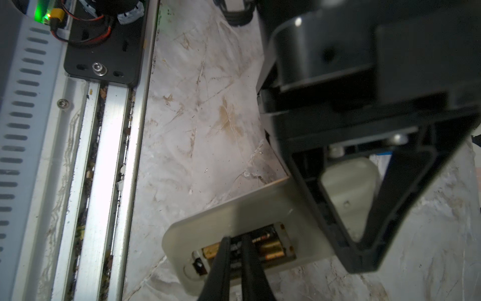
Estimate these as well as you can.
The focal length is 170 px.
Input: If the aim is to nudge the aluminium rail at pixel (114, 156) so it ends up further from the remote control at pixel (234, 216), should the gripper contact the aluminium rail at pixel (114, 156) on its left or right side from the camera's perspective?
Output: right
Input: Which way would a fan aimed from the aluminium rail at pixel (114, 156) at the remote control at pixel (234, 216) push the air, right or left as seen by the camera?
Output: right
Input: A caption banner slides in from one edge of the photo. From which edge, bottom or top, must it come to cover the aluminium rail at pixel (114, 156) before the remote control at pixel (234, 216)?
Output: top
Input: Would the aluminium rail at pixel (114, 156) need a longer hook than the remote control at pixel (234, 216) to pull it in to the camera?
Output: yes
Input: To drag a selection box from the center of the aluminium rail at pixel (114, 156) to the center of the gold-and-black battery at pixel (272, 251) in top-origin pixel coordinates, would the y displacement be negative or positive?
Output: positive
